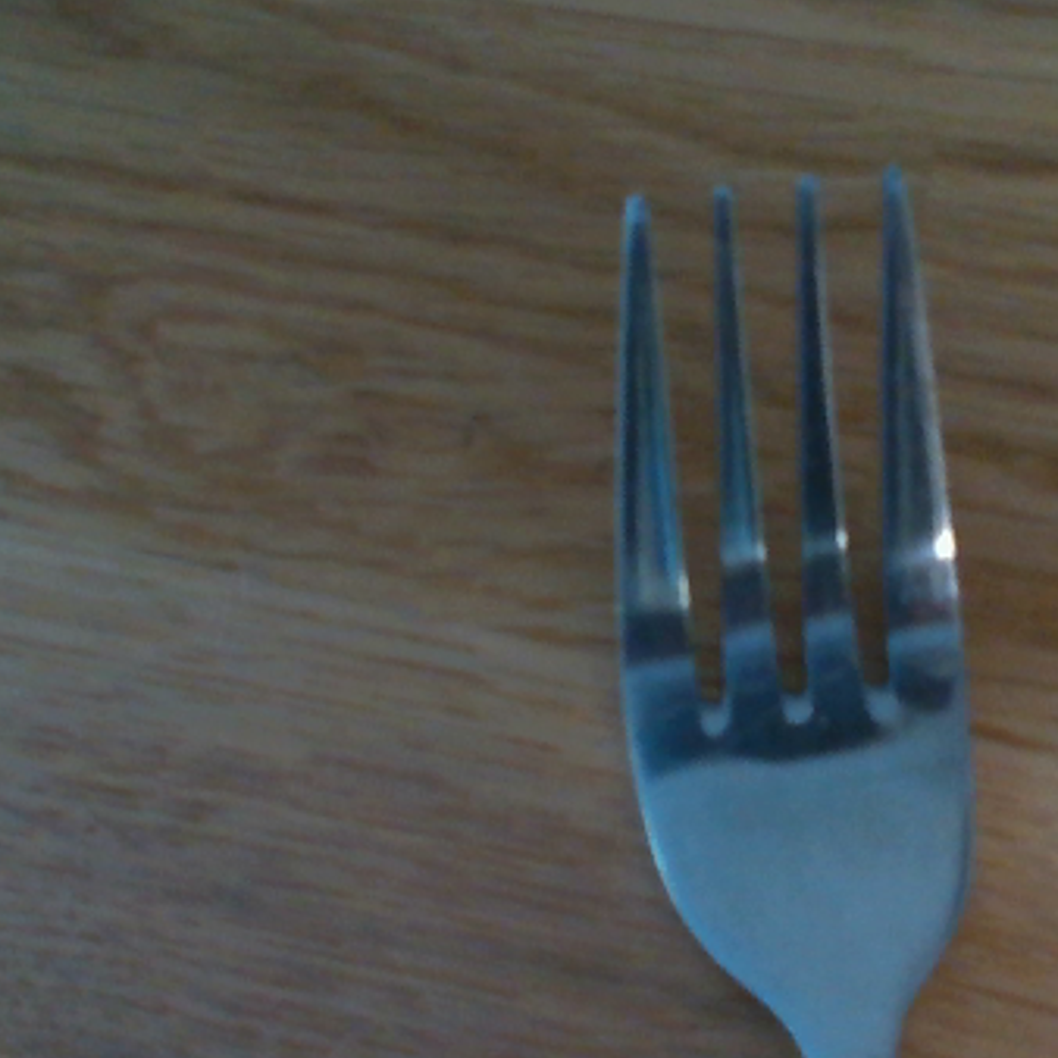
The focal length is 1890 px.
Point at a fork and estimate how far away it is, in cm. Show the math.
Position in the image: (806, 812)
Edges: (640, 794), (967, 768)
Size in the image = √((967 - 640)² + (794 - 768)²) = 328 px
Physical size ≈ 2.8 cm
Depth = focal length · physical size / size in the image = 1890 · 2.8 / 328 = 16.1 cm
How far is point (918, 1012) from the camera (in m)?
0.161
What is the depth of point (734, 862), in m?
0.160
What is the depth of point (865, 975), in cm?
15.8
